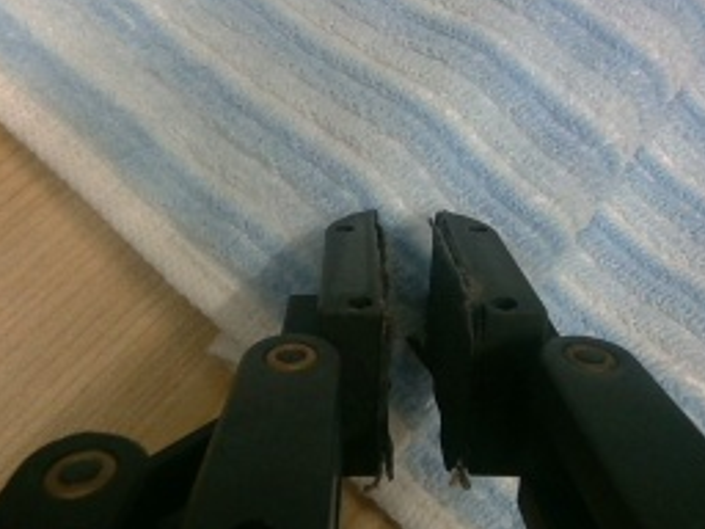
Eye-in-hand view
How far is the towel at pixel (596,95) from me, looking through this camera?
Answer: 4.6 inches
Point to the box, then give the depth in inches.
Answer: I can't spot any box.
